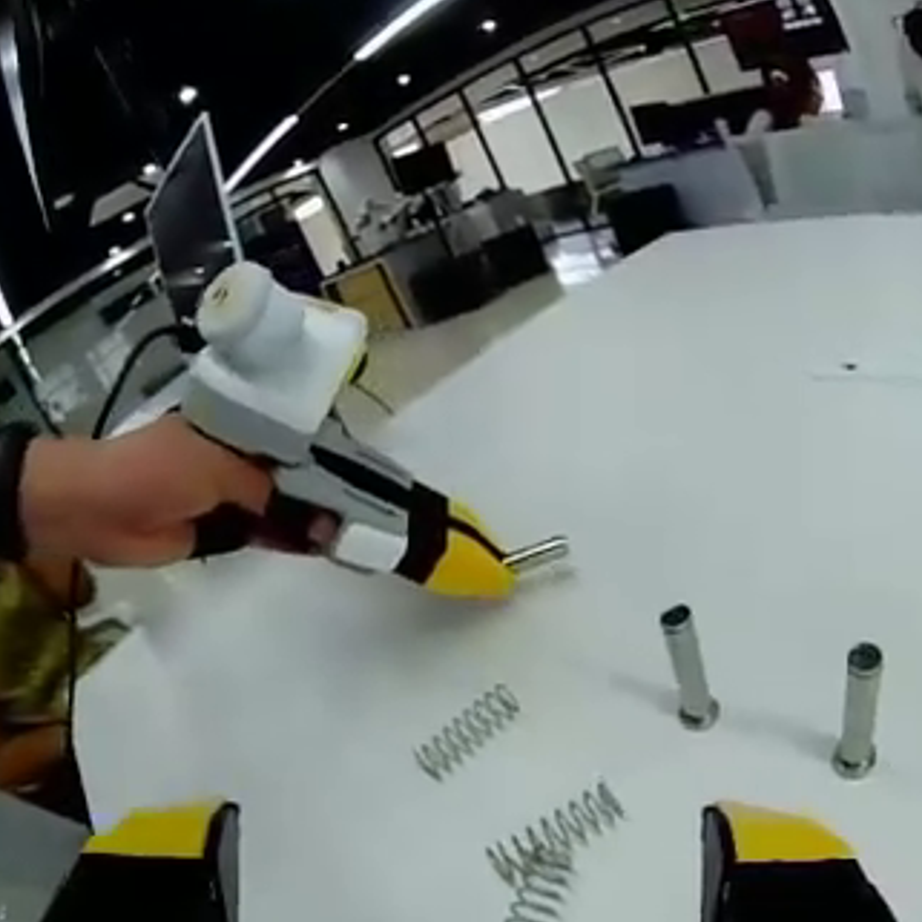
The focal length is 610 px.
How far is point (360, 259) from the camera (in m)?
4.859
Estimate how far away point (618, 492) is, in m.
0.383
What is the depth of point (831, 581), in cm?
24.8
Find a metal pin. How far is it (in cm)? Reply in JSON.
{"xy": [699, 708], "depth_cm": 21.9}
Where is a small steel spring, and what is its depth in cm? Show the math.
Position in the image: (486, 716)
Edge pixels: (422, 770), (512, 694)
Span in pixels = sqrt((512 - 422)**2 + (770 - 694)**2) = 118 px
Real span ~ 5.5 cm
Depth = focal length * real span / span in pixels = 610 * 5.5 / 118 = 28.4 cm
